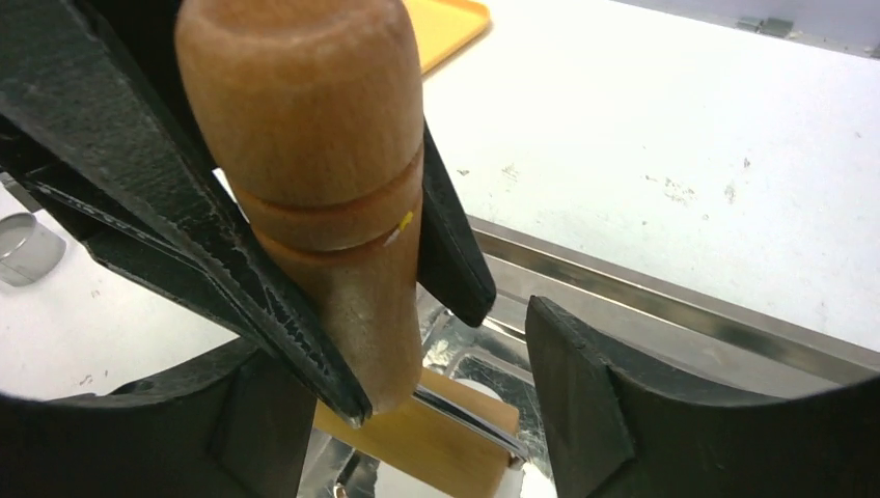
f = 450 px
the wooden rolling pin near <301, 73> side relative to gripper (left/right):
left
